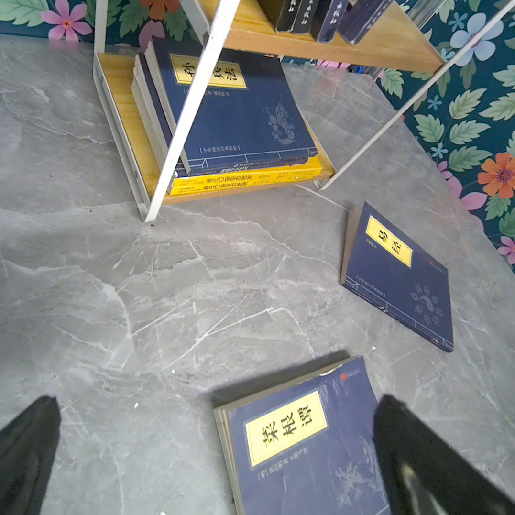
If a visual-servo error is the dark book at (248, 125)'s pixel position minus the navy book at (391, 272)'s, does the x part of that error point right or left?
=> left
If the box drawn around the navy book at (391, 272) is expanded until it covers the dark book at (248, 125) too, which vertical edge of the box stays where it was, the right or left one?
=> right
